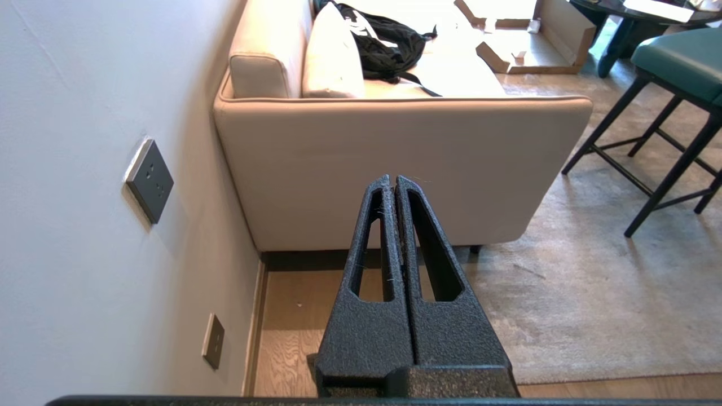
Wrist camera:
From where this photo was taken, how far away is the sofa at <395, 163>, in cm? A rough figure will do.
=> approximately 88 centimetres
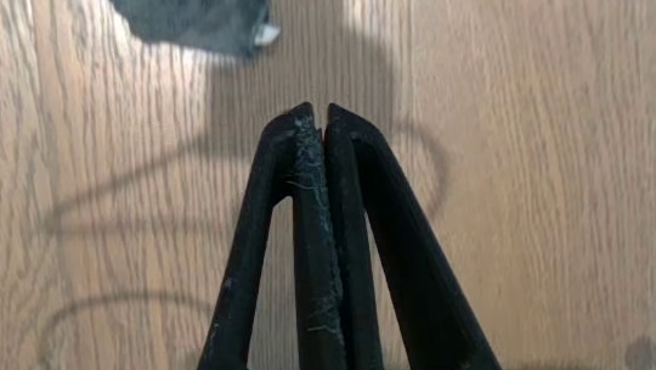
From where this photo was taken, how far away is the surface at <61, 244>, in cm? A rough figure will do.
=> approximately 55 centimetres
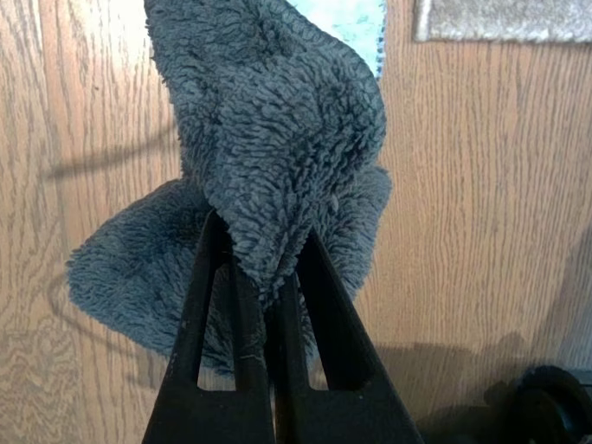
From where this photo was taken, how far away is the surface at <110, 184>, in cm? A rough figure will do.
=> approximately 47 centimetres
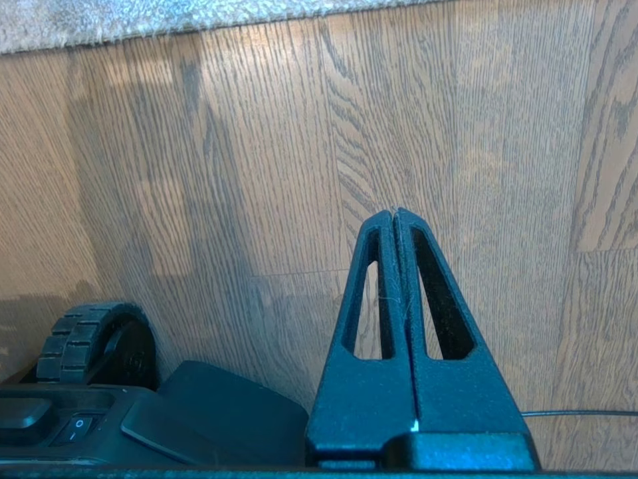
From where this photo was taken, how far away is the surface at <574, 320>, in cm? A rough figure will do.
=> approximately 48 centimetres
